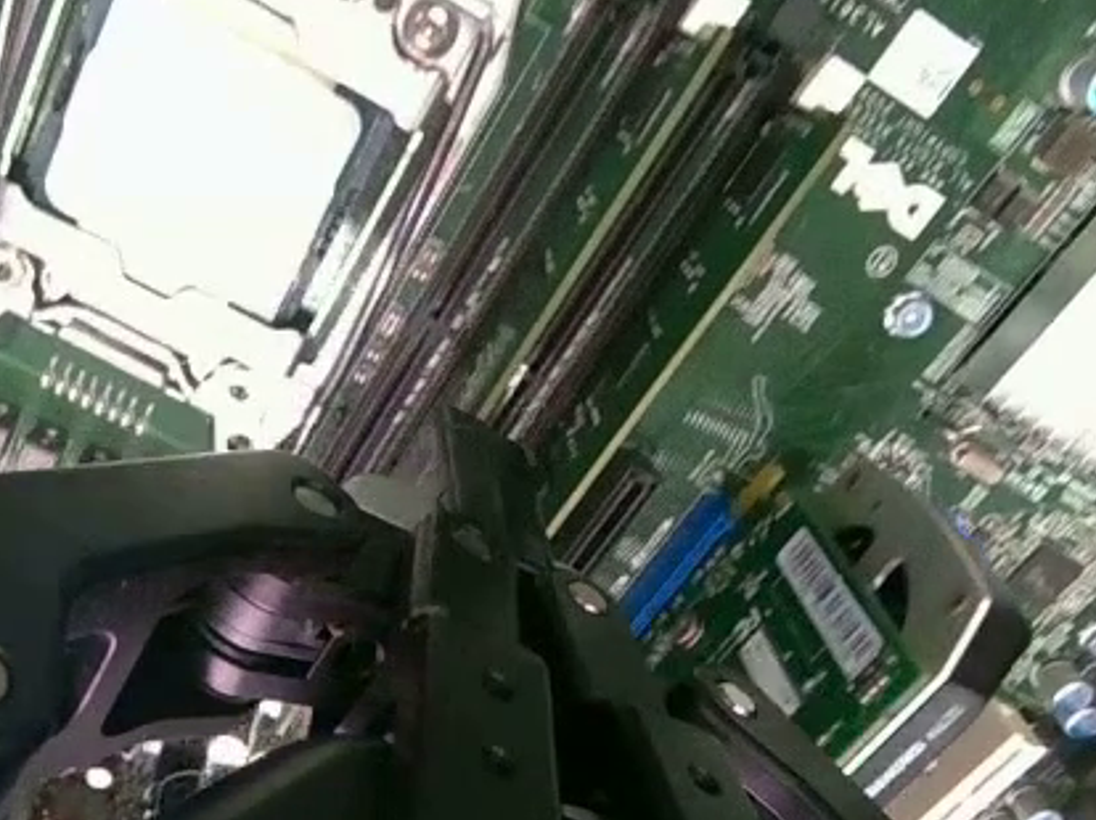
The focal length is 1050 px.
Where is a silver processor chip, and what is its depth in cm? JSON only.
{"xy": [199, 152], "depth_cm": 17.0}
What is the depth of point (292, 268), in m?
0.180
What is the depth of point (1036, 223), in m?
0.177
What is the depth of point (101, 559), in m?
0.091
